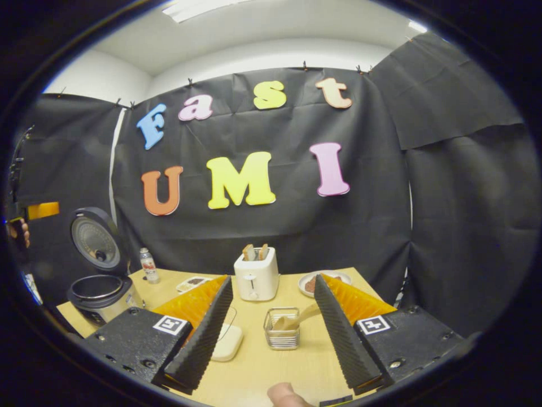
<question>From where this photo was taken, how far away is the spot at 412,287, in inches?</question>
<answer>Its depth is about 27.7 in.</answer>
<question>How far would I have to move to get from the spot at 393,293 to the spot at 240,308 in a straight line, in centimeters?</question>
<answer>That's roughly 97.5 cm.</answer>
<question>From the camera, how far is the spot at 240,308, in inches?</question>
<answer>It's 19.8 in away.</answer>
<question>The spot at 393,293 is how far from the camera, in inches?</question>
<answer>Roughly 32.2 in from the viewpoint.</answer>
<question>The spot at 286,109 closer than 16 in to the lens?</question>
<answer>nope</answer>
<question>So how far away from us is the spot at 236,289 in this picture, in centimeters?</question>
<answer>65.0 cm from the camera.</answer>
